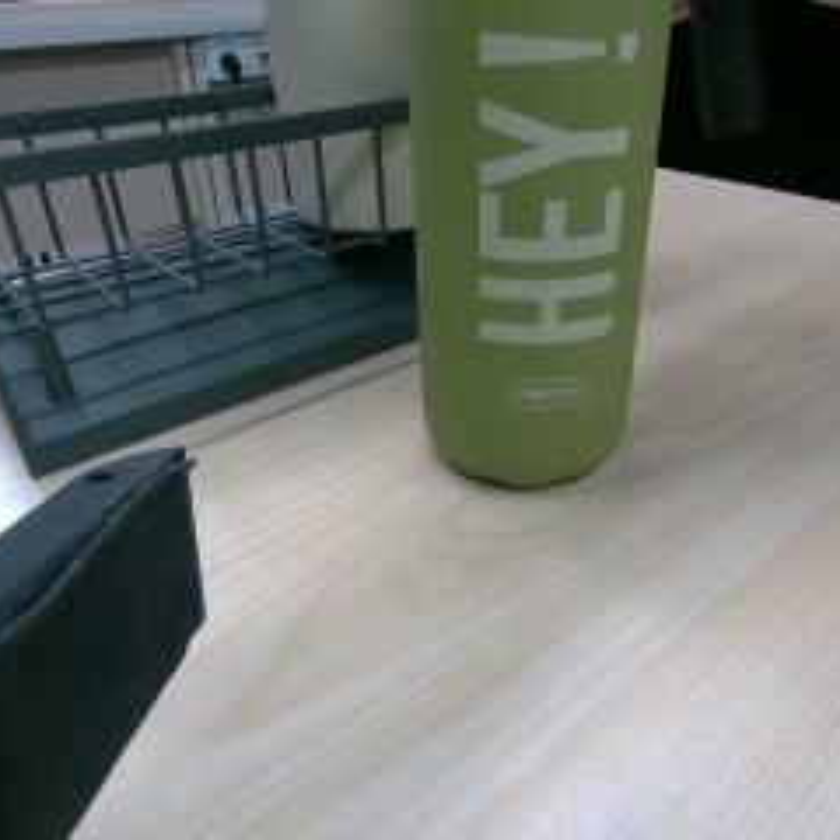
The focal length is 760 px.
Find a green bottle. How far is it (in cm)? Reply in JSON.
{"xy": [537, 71], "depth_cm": 18.0}
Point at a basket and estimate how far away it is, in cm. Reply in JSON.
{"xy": [173, 271], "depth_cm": 29.8}
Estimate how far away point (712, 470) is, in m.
0.258
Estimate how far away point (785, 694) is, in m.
0.177
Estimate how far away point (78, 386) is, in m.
0.277
